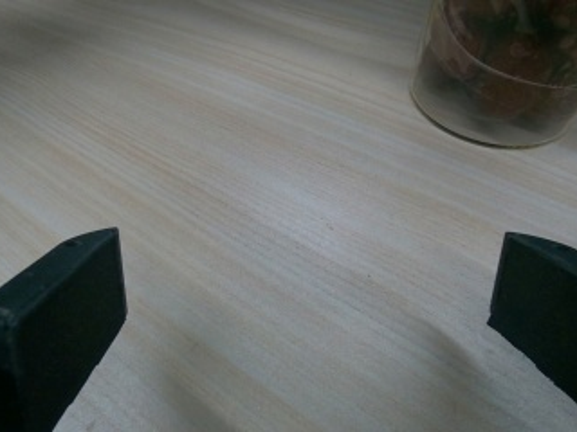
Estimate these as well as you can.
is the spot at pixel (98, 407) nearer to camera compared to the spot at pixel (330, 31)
yes
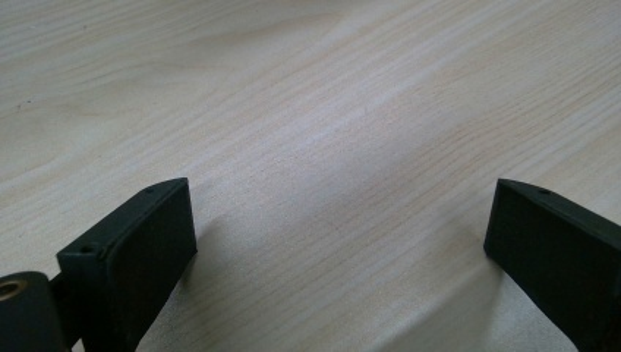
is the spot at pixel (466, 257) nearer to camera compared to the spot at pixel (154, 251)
no
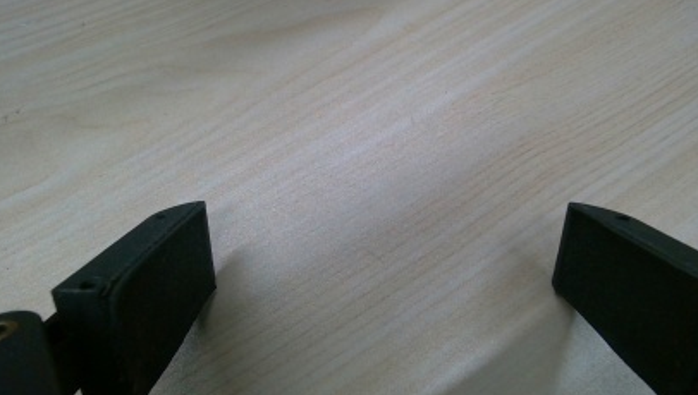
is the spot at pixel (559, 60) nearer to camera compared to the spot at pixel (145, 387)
no
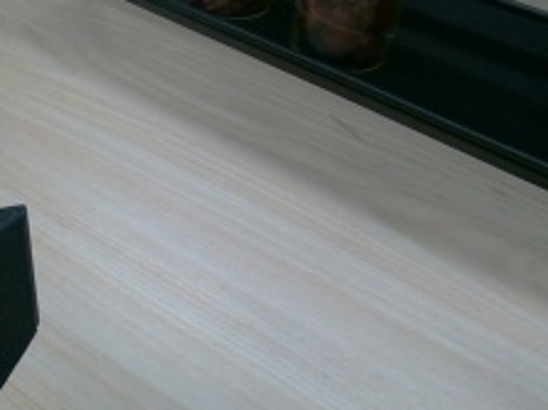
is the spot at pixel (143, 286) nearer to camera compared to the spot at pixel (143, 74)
yes
